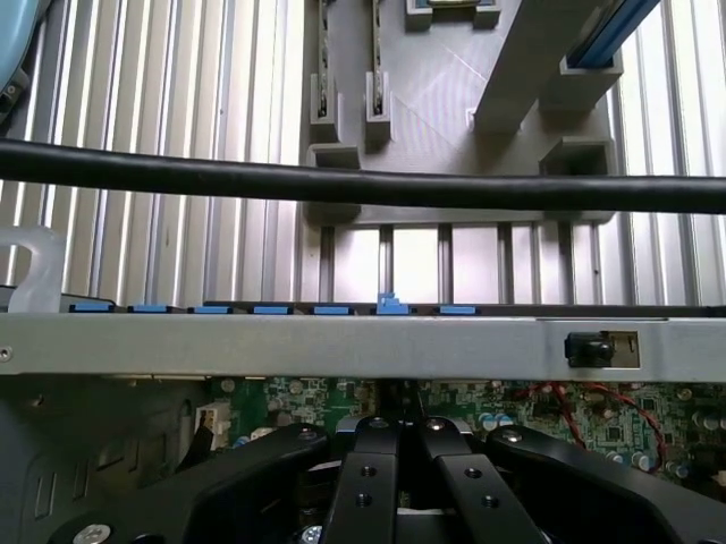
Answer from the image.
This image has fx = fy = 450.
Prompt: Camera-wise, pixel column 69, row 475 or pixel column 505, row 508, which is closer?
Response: pixel column 505, row 508

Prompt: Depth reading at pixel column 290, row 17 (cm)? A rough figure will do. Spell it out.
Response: thirty-three centimetres

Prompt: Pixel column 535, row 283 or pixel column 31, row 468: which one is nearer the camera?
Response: pixel column 31, row 468

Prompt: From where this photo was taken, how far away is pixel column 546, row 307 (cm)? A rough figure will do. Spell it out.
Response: twenty-seven centimetres

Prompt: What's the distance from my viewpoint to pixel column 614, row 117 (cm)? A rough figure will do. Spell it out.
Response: thirty-one centimetres

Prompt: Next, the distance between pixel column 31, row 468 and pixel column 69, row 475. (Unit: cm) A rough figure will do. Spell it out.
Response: two centimetres

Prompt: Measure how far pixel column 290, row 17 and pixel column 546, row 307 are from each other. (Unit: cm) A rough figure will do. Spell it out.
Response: twenty-seven centimetres

